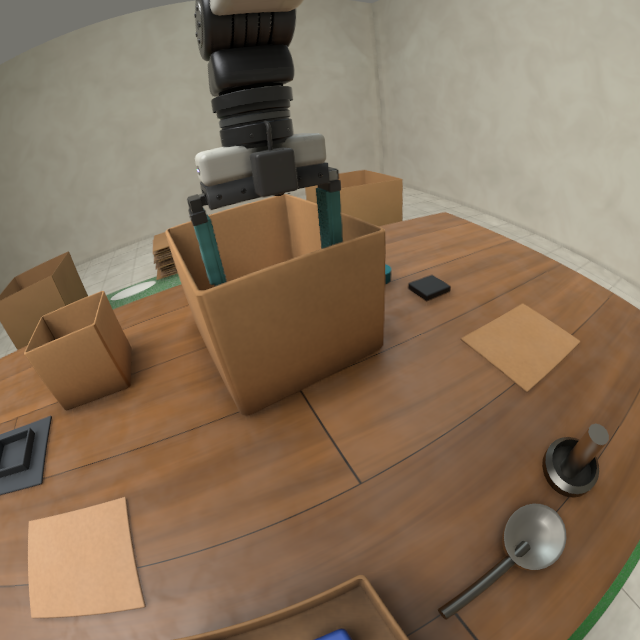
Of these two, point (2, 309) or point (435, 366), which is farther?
point (2, 309)

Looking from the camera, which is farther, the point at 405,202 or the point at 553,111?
the point at 405,202

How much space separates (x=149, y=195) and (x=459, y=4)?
4221mm

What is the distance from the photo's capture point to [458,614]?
0.508 ft

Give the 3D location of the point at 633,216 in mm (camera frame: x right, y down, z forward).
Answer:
(2555, -844, 1646)

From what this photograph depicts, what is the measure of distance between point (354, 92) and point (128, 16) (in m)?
3.163

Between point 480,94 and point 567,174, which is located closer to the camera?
point 567,174

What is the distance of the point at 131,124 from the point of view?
2787mm

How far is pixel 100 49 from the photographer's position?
2.092 meters

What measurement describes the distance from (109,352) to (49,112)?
4.107 m

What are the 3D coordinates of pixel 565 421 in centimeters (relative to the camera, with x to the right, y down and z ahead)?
(27.5, 11.4, 27.6)

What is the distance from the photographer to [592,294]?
461mm

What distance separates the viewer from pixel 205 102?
3.048 m

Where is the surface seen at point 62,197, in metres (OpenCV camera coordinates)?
(-3.054, -1.453, 2.781)

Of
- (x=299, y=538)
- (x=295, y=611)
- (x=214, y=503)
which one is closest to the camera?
(x=295, y=611)

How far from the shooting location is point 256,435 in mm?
320

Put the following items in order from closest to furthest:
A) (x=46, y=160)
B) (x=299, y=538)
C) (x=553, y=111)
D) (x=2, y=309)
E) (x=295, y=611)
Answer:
(x=295, y=611), (x=299, y=538), (x=2, y=309), (x=553, y=111), (x=46, y=160)

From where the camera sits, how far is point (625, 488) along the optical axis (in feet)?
0.625

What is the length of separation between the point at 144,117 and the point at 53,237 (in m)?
1.825

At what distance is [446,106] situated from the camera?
3.001 meters

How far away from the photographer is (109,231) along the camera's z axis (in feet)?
10.804

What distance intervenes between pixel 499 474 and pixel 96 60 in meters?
4.477

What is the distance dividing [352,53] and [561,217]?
3.429m
